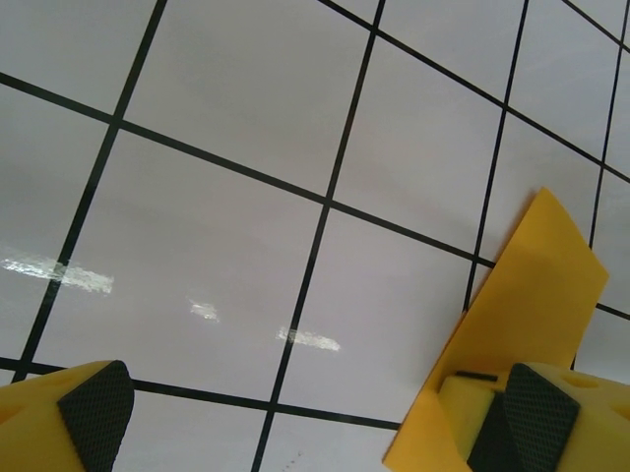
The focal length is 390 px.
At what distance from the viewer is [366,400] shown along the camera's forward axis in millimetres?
197

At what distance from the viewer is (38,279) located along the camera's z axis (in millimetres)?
146

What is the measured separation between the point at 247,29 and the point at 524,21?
19.2cm

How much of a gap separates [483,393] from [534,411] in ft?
0.339

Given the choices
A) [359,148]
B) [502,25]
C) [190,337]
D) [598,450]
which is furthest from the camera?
[502,25]

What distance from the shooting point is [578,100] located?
273 millimetres

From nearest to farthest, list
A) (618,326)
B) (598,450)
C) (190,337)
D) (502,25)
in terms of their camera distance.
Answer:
1. (598,450)
2. (190,337)
3. (502,25)
4. (618,326)

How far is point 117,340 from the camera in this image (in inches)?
6.11

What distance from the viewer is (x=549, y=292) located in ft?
0.824

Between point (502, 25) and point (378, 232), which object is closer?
point (378, 232)

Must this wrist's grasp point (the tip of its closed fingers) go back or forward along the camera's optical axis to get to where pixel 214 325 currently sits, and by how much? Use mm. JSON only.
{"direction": "forward", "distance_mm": 76}

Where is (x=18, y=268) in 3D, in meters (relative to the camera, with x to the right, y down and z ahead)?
(-0.110, 0.011, 0.144)

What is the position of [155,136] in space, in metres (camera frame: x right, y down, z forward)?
(-0.067, -0.043, 0.165)

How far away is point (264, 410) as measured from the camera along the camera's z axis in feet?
0.579

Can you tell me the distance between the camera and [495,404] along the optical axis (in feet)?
0.560

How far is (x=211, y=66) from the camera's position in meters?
0.175

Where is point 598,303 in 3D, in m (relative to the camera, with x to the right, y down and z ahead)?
(0.200, 0.046, 0.271)

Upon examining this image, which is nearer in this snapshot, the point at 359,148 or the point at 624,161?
the point at 359,148

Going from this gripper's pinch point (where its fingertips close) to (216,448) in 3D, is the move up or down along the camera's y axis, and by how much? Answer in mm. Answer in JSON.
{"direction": "down", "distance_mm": 57}

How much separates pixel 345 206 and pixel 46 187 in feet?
0.422

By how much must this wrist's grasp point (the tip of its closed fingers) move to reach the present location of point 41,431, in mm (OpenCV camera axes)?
(-48, -1, -28)

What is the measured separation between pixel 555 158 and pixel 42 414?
299 mm

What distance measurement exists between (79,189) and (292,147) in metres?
0.093

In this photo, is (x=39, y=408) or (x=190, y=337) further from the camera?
(x=190, y=337)

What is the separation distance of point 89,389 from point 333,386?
5.17 inches

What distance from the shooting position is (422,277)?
21.4cm

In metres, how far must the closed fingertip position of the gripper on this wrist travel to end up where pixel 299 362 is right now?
0.094
